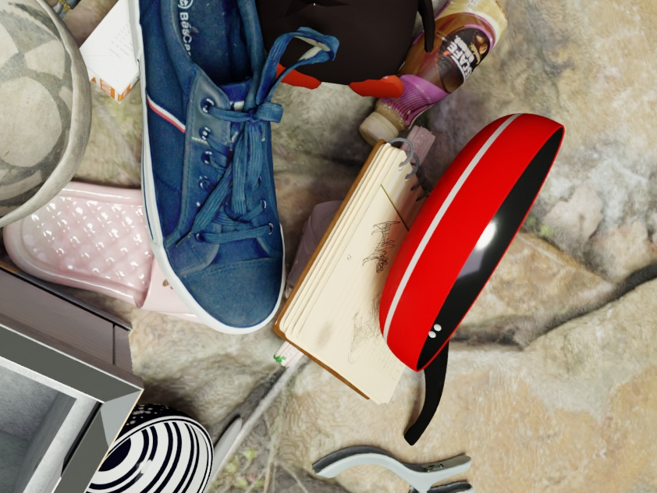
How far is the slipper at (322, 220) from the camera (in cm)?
61.1
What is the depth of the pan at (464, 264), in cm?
58.8
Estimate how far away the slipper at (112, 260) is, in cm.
58.1
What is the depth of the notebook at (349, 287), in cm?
58.5
